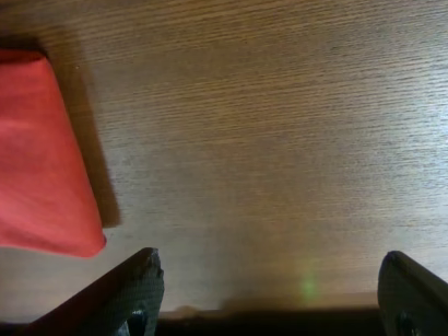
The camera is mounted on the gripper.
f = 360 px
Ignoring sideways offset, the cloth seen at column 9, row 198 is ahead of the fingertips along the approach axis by 12 cm.
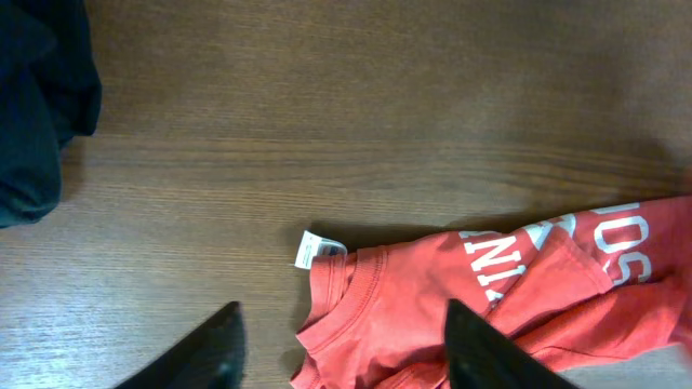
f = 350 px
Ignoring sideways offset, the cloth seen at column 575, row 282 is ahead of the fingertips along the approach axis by 16 cm.
